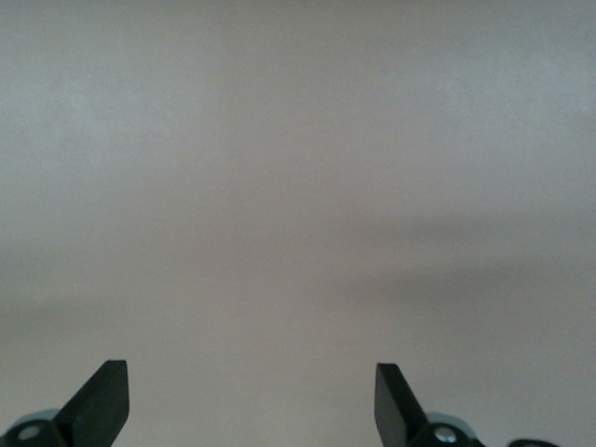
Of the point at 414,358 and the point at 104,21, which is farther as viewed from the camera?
the point at 414,358

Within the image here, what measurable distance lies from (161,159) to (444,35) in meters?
0.40

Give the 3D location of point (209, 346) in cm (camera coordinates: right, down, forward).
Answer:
(-12.5, 17.3, 59.4)

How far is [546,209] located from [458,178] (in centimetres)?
13.4

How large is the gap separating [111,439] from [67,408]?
0.080ft

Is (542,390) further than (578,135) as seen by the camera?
Yes

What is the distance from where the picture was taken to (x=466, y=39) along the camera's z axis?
54.3 centimetres

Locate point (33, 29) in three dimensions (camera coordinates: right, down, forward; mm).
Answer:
(-332, -243, 510)

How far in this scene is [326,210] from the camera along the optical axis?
570mm

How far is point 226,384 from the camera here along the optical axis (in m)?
0.60

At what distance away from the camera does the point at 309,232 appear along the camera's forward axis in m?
0.57

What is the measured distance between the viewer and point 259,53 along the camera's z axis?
20.91 inches

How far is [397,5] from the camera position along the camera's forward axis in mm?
531

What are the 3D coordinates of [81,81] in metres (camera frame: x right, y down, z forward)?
(-0.277, -0.182, 0.524)

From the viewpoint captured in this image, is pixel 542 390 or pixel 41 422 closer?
pixel 41 422

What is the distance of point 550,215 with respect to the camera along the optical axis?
0.59 m

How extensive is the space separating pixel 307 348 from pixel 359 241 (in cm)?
16.9

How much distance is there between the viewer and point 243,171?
21.85 inches

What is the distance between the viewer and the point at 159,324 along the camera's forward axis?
1.916 feet

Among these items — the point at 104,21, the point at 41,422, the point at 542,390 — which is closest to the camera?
the point at 41,422

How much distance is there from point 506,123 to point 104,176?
537 mm

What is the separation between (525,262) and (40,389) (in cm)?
71.2

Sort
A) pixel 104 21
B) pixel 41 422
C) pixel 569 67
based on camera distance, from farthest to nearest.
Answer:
pixel 569 67
pixel 104 21
pixel 41 422
